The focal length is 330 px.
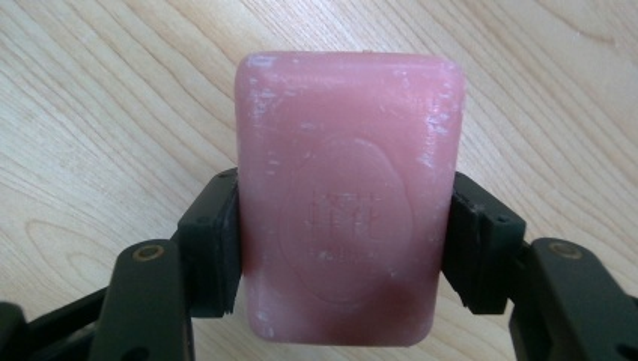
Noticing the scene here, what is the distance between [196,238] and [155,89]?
8.9 cm

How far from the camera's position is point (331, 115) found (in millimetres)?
68

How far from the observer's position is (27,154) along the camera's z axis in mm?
135

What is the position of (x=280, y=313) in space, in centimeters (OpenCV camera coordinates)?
(-0.9, 3.3, 8.0)

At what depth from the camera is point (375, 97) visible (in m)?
0.066

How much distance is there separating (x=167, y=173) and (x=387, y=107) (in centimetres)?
10.7

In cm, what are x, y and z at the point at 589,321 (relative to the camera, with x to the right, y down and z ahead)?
(4.3, 2.2, 5.1)

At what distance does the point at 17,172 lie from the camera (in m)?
0.136

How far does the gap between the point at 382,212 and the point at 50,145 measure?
0.464 ft

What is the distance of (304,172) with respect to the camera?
0.071 m

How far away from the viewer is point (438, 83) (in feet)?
0.215

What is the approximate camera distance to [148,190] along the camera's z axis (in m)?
0.139

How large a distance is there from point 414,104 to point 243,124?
0.119 ft

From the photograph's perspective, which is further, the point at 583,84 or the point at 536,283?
the point at 583,84

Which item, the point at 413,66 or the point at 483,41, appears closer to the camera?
the point at 413,66

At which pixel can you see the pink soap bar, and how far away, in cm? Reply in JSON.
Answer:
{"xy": [346, 196], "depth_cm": 7.2}

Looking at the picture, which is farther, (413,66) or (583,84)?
(583,84)

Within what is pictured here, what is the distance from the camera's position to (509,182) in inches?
5.65
